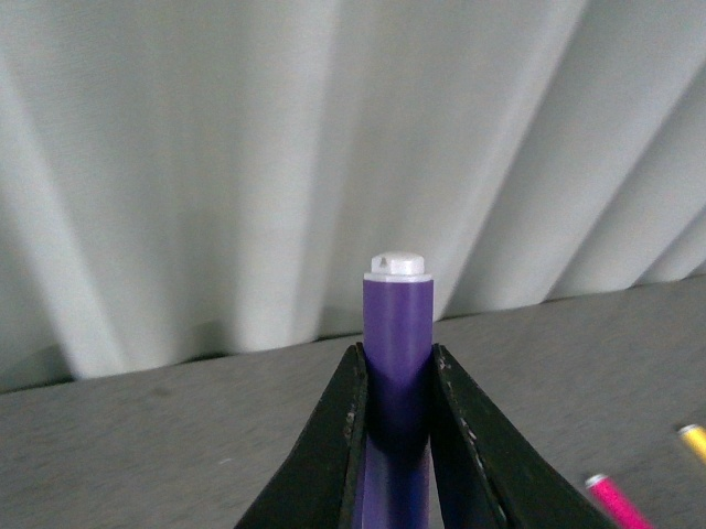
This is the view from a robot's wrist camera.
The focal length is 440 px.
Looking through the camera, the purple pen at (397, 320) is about 8.9 centimetres away.
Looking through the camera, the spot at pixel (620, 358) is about 53.6 centimetres away.
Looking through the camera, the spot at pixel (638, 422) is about 46.5 centimetres away.
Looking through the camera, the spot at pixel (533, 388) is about 46.7 centimetres away.
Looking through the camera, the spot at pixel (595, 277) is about 62.4 centimetres away.
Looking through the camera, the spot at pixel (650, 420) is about 47.2 centimetres away.
